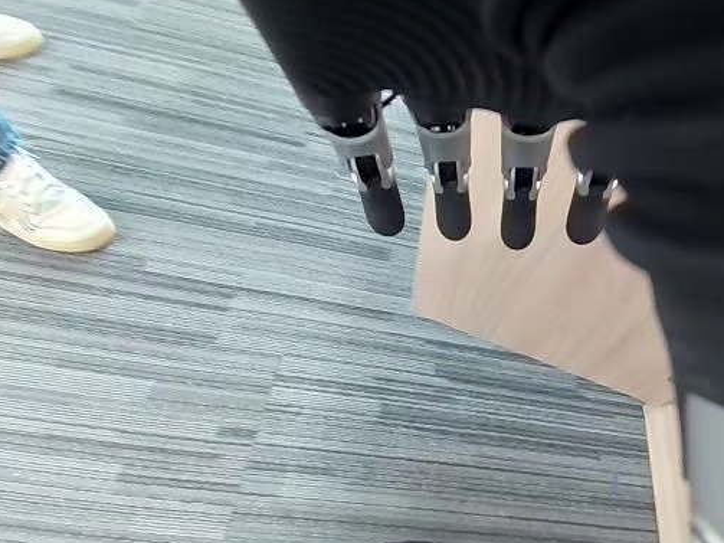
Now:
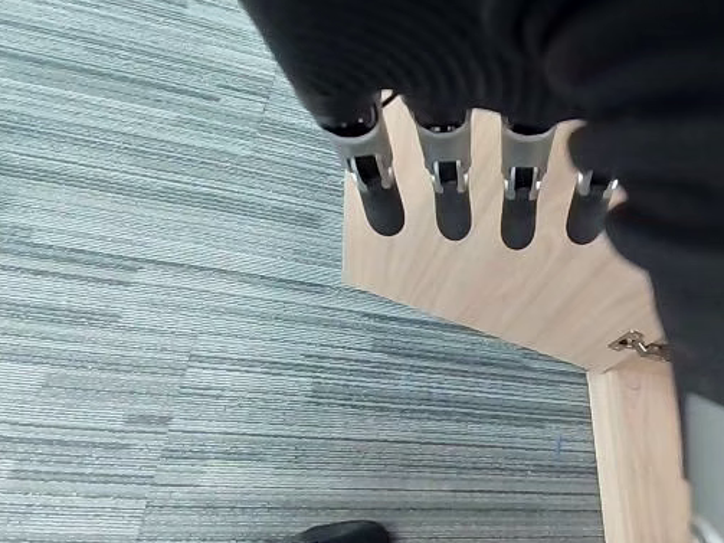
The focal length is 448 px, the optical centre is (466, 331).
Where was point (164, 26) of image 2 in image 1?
[259, 80]
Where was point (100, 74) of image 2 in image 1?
[205, 123]
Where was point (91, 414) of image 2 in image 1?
[188, 425]
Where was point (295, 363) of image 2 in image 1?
[366, 385]
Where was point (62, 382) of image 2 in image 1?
[165, 395]
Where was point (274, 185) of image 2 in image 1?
[351, 221]
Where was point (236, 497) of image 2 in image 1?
[311, 509]
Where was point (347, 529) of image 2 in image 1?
out of view
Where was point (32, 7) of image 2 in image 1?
[147, 64]
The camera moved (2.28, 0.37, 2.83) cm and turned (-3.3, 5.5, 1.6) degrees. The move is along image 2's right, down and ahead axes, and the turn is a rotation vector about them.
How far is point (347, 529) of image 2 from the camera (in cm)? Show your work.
In image 1: out of view, so can't triangulate
Depth ≈ 49.5 cm
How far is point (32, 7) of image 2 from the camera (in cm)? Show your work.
In image 1: (147, 64)
Lens distortion: too large to triangulate
Depth ≈ 66.1 cm
